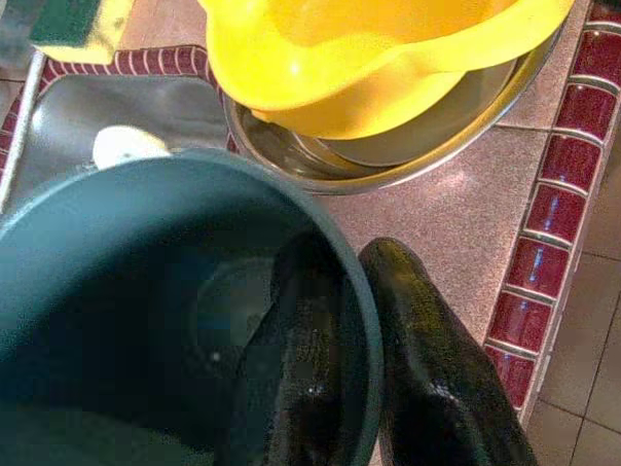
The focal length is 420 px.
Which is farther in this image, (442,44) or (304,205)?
(442,44)

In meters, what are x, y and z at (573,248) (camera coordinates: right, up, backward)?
(0.091, -0.005, -0.141)

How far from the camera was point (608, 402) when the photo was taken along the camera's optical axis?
0.716 m

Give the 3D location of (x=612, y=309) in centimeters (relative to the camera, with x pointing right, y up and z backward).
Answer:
(54.1, -13.7, -73.3)

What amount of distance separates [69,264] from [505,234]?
0.450 ft

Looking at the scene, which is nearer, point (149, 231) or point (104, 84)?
point (149, 231)

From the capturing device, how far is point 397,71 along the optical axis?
0.369 ft

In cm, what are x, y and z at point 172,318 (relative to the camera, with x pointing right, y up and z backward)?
(-4.7, -2.9, -14.1)

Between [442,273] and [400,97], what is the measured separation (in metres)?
0.069

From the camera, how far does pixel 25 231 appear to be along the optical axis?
0.080 meters

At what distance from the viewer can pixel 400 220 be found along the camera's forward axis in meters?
0.170

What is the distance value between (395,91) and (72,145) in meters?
0.441

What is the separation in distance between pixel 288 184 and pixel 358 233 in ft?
0.361

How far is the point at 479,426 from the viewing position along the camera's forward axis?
55 mm

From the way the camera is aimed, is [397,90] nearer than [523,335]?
Yes

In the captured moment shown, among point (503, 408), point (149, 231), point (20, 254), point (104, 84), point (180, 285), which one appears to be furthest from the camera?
point (104, 84)

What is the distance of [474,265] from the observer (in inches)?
5.99

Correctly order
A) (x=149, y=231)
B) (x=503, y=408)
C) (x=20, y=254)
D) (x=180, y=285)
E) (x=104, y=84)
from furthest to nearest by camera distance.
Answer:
(x=104, y=84)
(x=180, y=285)
(x=149, y=231)
(x=20, y=254)
(x=503, y=408)

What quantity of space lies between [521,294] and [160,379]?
0.124 metres

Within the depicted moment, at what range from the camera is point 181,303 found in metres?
0.142

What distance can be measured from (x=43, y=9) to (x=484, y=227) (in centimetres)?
40.8

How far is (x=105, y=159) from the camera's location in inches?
2.89

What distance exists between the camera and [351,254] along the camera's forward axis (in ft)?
0.221
